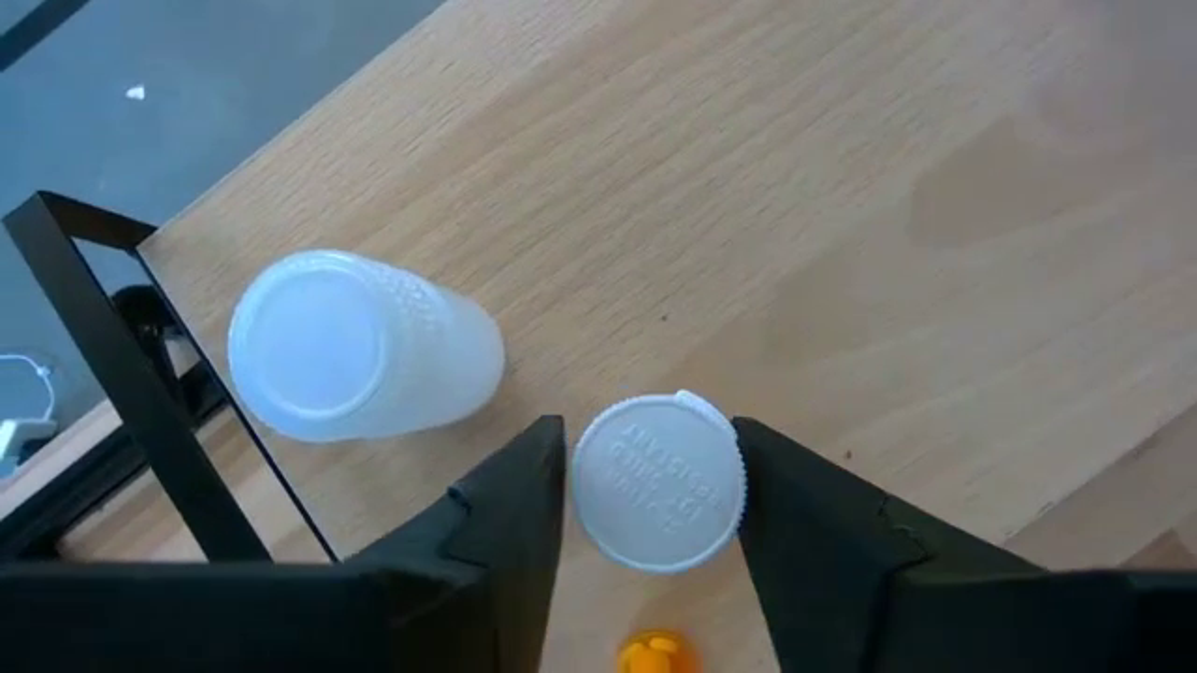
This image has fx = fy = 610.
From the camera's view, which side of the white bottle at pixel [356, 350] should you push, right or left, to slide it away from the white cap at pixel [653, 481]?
Right.

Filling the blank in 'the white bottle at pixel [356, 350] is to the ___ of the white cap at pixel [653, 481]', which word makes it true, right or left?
Left.

